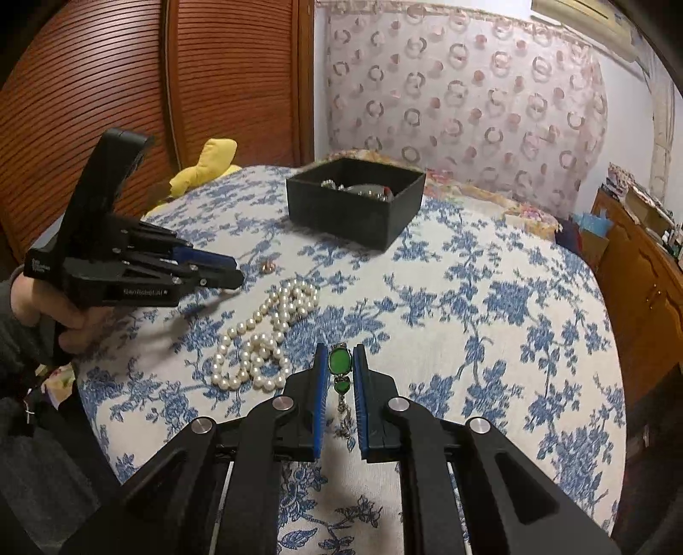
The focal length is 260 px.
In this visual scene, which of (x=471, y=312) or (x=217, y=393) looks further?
(x=471, y=312)

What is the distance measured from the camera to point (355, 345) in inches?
7.24

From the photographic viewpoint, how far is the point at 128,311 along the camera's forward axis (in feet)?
0.653

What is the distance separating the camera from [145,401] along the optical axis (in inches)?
5.39

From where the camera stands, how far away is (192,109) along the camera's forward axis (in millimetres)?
677

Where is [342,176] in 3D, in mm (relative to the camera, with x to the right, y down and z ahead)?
(4, -164, 366)

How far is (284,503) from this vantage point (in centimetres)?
10.3

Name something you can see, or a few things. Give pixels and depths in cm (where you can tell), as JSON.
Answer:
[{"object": "green-stone chain", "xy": [340, 363]}, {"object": "yellow soft toy", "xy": [209, 165], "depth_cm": 61.1}]

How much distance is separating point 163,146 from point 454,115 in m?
1.883

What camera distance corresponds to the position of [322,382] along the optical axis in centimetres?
9.1

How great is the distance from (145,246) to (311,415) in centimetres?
20.0

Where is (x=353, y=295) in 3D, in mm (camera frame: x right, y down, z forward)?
(11, 6, 221)

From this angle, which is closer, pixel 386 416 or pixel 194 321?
pixel 386 416

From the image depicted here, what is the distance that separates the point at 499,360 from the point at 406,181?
0.252m

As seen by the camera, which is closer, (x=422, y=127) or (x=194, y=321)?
(x=194, y=321)

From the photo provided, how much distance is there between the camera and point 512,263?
26.0cm

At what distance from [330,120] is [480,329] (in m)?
2.395

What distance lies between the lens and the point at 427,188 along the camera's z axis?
1.135 metres
